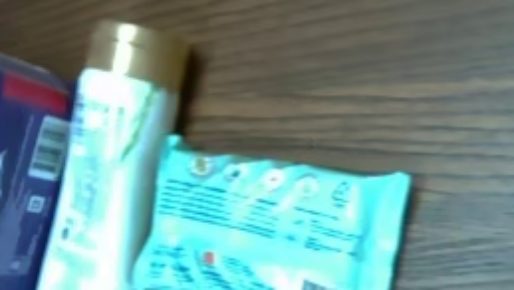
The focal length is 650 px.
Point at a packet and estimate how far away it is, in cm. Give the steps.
Pixel: (276, 233)
Endpoints: (153, 224), (391, 272)
Apparent size = sqrt((391 - 153)^2 + (272 - 224)^2) = 243 px
Real size ≈ 11.9 cm
Distance = focal length * real size / apparent size = 650 * 11.9 / 243 = 31.8 cm
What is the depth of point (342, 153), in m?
0.315
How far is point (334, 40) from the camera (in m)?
0.323
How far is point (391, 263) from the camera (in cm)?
29.6
